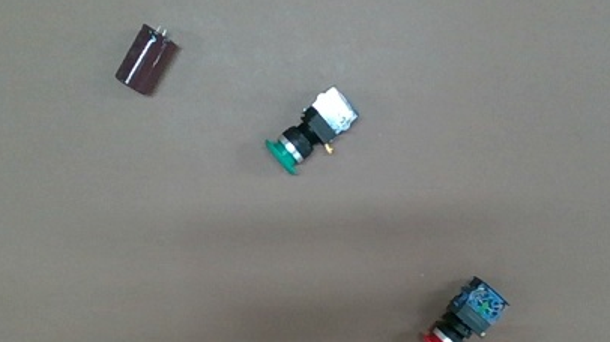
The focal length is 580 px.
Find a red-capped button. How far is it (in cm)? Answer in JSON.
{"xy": [465, 318], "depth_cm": 52.3}
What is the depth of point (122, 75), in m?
0.480
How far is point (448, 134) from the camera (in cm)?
51.5
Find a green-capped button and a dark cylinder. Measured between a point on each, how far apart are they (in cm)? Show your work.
Green-capped button: at (313, 132), depth ≈ 49.0 cm
Dark cylinder: at (144, 57), depth ≈ 47.6 cm
Difference across the image ≈ 15.1 cm
Depth difference = 49.0 − 47.6 = 1.4 cm
Straight-line distance = √(difference across the image² + depth difference²) = √(15.1² + 1.4²) = 15.2 cm
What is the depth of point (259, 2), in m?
0.491
